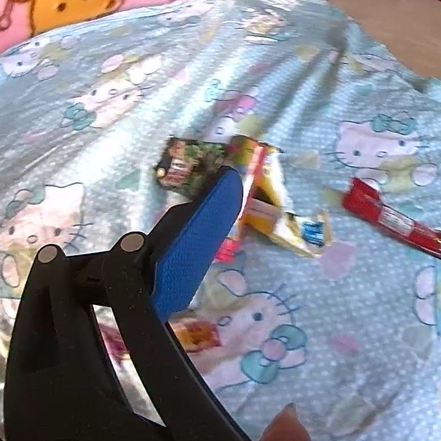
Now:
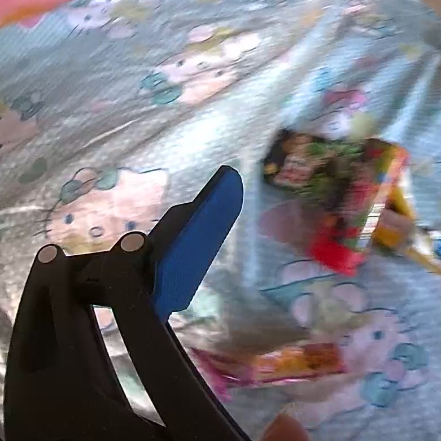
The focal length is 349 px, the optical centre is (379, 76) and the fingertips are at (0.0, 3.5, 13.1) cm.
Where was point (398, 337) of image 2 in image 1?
[278, 319]
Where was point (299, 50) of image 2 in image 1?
[194, 66]
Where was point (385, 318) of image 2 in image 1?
[266, 301]
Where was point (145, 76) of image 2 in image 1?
[66, 107]
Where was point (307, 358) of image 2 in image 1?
[191, 334]
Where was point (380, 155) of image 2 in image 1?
[237, 149]
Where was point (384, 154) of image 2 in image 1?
[241, 149]
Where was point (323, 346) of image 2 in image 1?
[203, 324]
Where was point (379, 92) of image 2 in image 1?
[268, 95]
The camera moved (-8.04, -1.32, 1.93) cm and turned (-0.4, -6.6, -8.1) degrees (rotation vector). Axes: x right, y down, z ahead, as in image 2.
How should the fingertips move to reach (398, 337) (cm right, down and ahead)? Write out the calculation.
Match in image 1: (278, 319)
Lens distortion: too large to triangulate
Estimated depth ≈ 17.3 cm
Right of the camera ≈ 1.2 cm
Down from the camera ≈ 16.5 cm
From the fingertips = (right, down, depth) − fingertips = (1.2, 16.5, 17.3) − (0.0, 3.5, 13.1) = (1.2, 13.0, 4.2) cm
Between the fingers? no
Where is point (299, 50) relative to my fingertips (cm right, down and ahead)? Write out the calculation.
Match in image 1: (194, 66)
Lens distortion: too large to triangulate
Estimated depth ≈ 35.5 cm
Right of the camera ≈ -8.3 cm
Down from the camera ≈ -2.7 cm
From the fingertips = (right, down, depth) − fingertips = (-8.3, -2.7, 35.5) − (0.0, 3.5, 13.1) = (-8.3, -6.2, 22.4) cm
Between the fingers? no
